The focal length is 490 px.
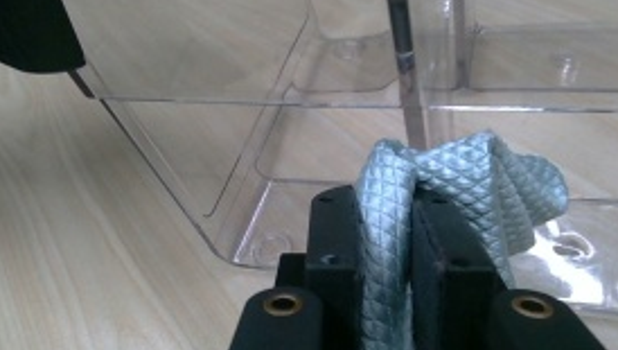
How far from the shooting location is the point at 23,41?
100mm

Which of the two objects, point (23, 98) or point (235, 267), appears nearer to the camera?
point (235, 267)

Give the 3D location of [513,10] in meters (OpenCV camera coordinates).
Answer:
(0.105, -0.085, 0.250)

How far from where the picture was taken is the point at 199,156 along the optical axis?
0.762 ft

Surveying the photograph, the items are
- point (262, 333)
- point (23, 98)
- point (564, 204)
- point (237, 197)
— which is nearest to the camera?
point (262, 333)

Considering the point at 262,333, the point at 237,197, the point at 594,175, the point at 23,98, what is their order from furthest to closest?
the point at 23,98, the point at 237,197, the point at 594,175, the point at 262,333

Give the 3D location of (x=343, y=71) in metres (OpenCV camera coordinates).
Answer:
(0.018, -0.052, 0.249)

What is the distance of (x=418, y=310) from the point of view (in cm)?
8.5

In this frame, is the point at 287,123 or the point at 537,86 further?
the point at 287,123

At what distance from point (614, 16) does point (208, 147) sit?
203 mm

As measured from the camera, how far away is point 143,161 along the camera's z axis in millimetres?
240

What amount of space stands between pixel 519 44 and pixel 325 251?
0.644 ft

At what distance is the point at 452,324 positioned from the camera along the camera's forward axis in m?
0.073

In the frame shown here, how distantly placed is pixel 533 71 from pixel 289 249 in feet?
0.444

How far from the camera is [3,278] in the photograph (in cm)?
21.0

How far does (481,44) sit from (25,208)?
0.233m

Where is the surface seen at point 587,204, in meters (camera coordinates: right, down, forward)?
(0.097, 0.010, 0.166)

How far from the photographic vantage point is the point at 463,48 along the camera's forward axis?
240mm

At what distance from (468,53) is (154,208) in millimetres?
163

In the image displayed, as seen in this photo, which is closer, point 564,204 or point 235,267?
point 564,204

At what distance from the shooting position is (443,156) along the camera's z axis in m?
0.111

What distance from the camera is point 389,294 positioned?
89 millimetres

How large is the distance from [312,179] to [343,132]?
29mm
